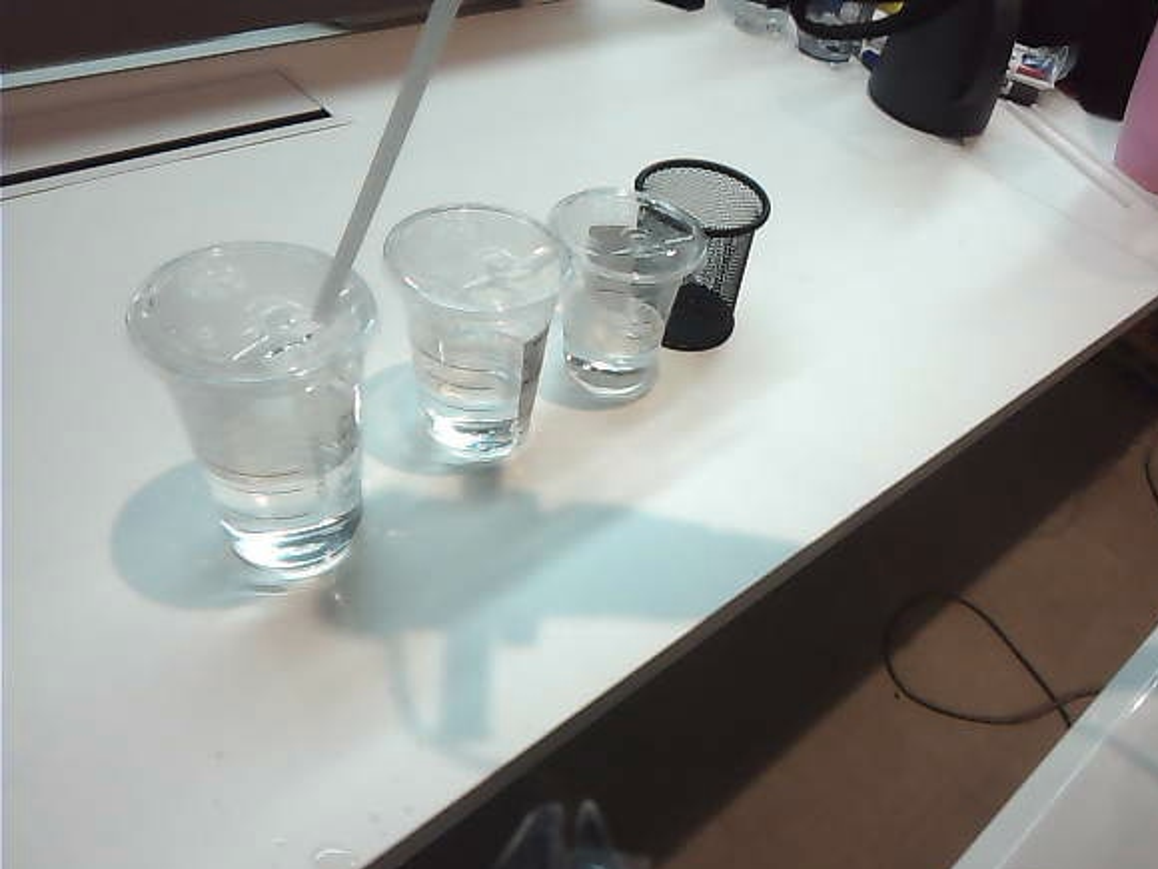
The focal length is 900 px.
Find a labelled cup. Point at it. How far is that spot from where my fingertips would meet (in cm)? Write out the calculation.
Where the fingertips would meet: at (567, 845), depth ≈ 9.5 cm
Labelled cup: at (260, 370), depth ≈ 36.2 cm
Forward = object depth - fingertip depth = 36.2 - 9.5 = 26.7 cm
Right of the fingertips ≈ -14.8 cm
Down from the fingertips ≈ -8.2 cm
Straight-line distance = √(forward² + right² + down²) = √(26.7² + (-14.8)² + (-8.2)²) = 31.6 cm
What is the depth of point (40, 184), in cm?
65.1
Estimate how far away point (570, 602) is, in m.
0.484
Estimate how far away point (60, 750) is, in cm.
38.8
